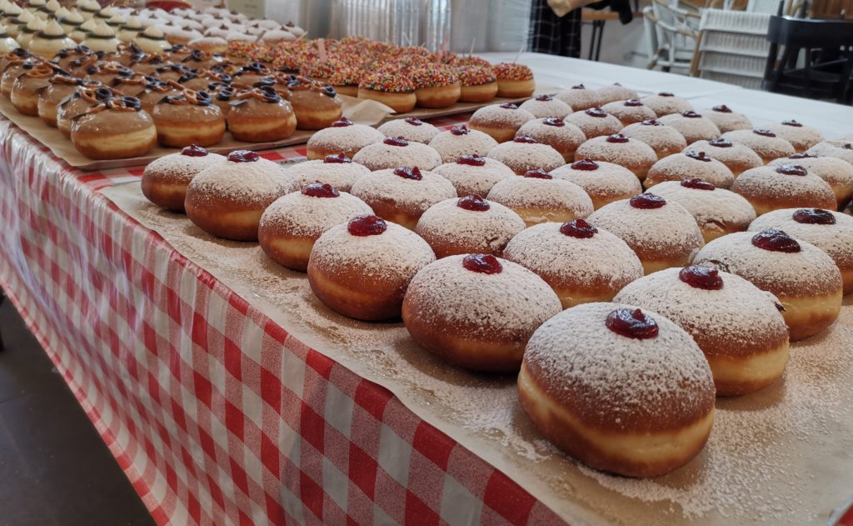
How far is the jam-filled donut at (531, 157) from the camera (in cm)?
62.1
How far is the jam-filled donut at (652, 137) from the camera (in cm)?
70.4
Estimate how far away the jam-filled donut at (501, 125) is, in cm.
77.4
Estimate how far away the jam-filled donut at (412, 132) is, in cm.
69.9
